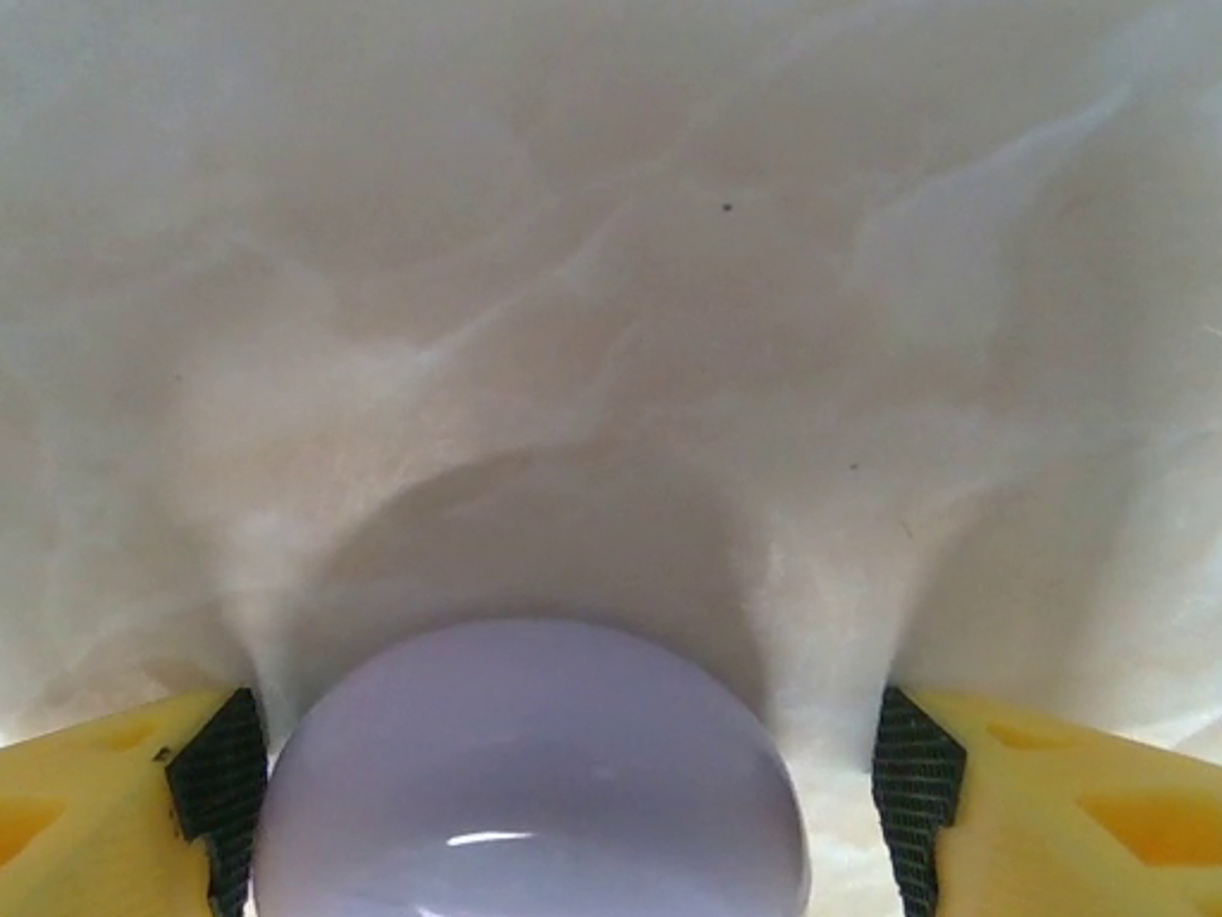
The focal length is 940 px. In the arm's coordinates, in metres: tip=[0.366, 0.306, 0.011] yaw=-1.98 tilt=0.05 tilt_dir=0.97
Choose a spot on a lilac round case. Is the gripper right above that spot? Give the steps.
Lilac round case: at (531, 803)
Spot straight below the gripper: (572, 735)
Offset right in the picture ~ -0.003 m
Offset up in the picture ~ 0.009 m, after correcting for the viewing angle (in raw pixels, the point is below the landing spot)
Picture right, in the arm's axes = (cos(yaw), sin(yaw)) = (cos(-1.98), sin(-1.98)) = (-0.398, -0.917)
Picture up, in the arm's axes = (-sin(yaw), cos(yaw)) = (0.917, -0.398)
Move = offset right * picture right + offset up * picture up = -0.003 * (-0.398, -0.917) + 0.009 * (0.917, -0.398) = (0.009, -0.001) m
Goal = tip + move = (0.366, 0.306) + (0.009, -0.001) = (0.375, 0.305) m
Length of the move = sqrt(0.009**2 + (-0.001)**2) = 0.009 m
Lined up (within 0.02 m)? 0.009 < 0.02, so yes
